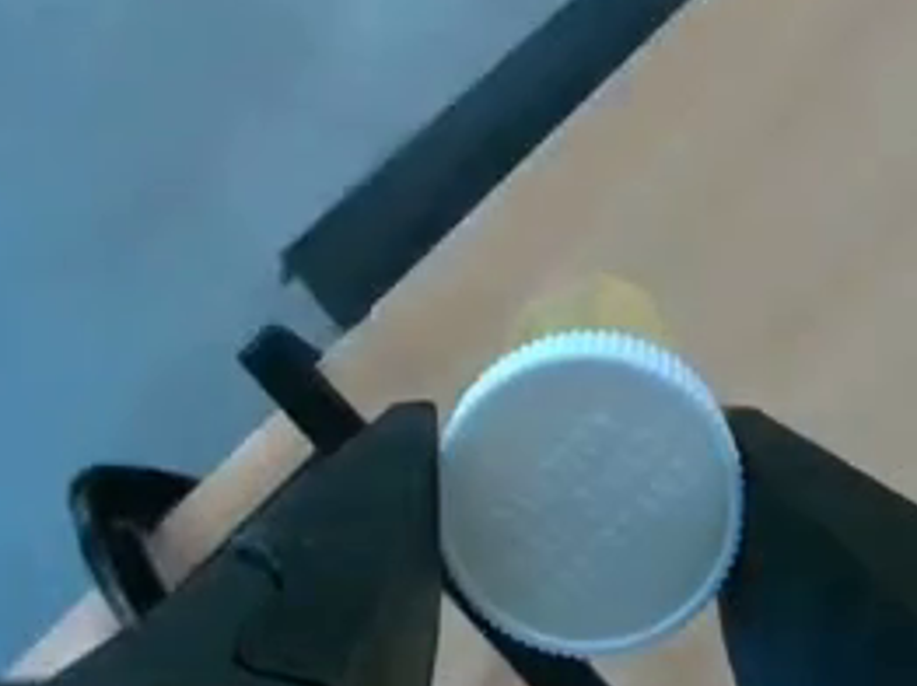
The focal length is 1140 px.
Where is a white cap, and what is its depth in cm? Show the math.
Pixel: (589, 488)
Edges: (591, 334), (591, 656)
Apparent size = 656 − 334 = 322 px
Actual size ≈ 2.7 cm
Distance = focal length × actual size ÷ apparent size = 1140 × 2.7 ÷ 322 = 9.6 cm
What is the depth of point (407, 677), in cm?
7.8
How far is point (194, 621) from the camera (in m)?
0.07
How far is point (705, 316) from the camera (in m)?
0.25
